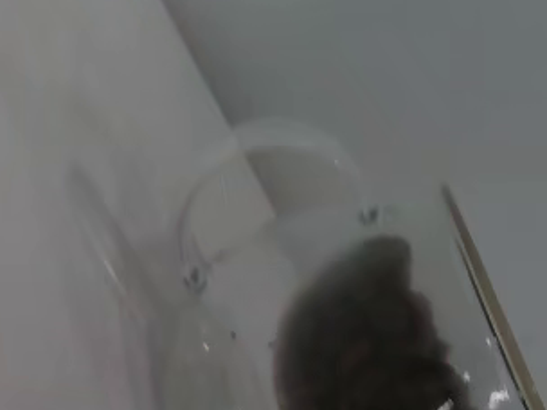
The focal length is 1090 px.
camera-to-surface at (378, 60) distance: 475 mm.
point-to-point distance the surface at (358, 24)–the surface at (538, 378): 219 mm.
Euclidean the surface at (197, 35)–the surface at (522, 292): 208 mm.
